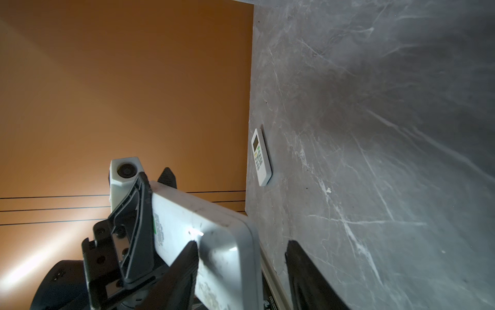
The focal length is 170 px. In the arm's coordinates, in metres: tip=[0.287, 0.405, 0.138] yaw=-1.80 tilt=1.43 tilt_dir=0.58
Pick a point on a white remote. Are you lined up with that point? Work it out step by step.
White remote: at (263, 169)
Going straight down, the gripper lands at: (239, 249)
Offset right in the image: about -0.259 m (measured parallel to the ground, though from here the point appears right of the landing spot)
Offset up in the image: about 0.090 m
Image right, in the arm's axes = (cos(yaw), sin(yaw)) = (cos(-1.80), sin(-1.80)) = (-0.227, -0.974)
Image up, in the arm's axes = (-sin(yaw), cos(yaw)) = (0.974, -0.227)
Move = offset right * image right + offset up * image up = -0.259 * (-0.227, -0.974) + 0.090 * (0.974, -0.227) = (0.146, 0.232) m
Target = tip + move = (0.287, 0.405) + (0.146, 0.232) = (0.433, 0.637) m
Distance to move = sqrt(0.146^2 + 0.232^2) = 0.274 m
Lined up (within 0.02 m)? 0.274 >= 0.02, so no
